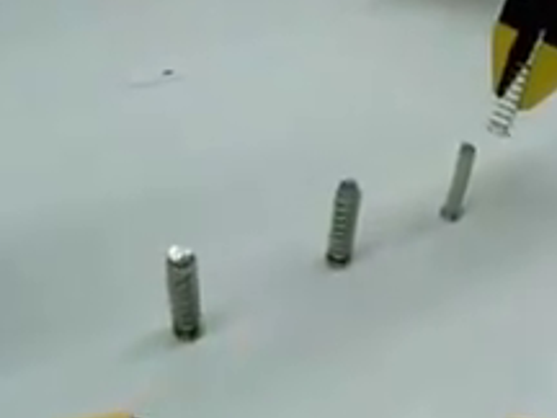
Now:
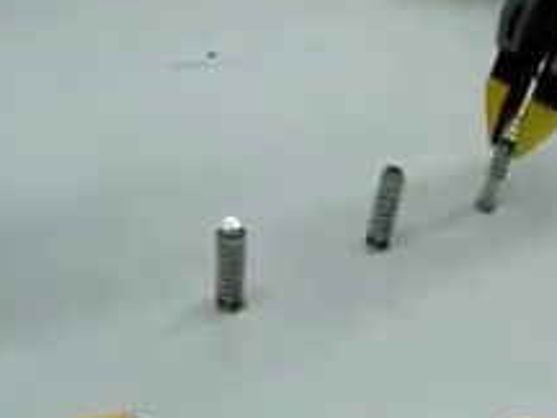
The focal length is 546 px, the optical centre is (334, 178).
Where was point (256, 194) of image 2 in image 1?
[214, 217]
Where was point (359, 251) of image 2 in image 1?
[320, 269]
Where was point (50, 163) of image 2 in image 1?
[10, 193]
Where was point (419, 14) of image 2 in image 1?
[380, 17]
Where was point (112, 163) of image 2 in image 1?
[71, 190]
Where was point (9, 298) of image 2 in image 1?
out of view
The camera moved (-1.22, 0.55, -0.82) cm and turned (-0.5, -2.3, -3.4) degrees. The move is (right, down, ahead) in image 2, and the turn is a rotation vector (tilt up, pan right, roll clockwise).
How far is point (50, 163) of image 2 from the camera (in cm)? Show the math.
Match in image 1: (10, 193)
Lens distortion: too large to triangulate
Depth by eye: about 38.8 cm
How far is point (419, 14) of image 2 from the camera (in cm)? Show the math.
Match in image 1: (380, 17)
Lens distortion: too large to triangulate
Depth by eye: about 81.8 cm
